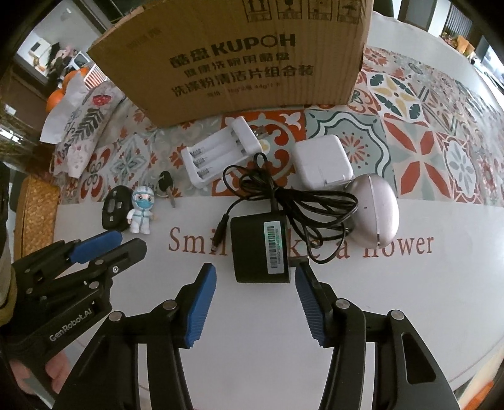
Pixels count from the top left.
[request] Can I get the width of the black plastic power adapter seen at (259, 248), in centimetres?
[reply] 4.0 centimetres
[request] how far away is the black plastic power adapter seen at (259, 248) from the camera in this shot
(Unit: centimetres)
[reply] 13.7 centimetres
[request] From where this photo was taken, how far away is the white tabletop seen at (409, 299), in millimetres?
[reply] 132 millimetres
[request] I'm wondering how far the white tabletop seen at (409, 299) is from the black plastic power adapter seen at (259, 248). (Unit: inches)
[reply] 6.3 inches
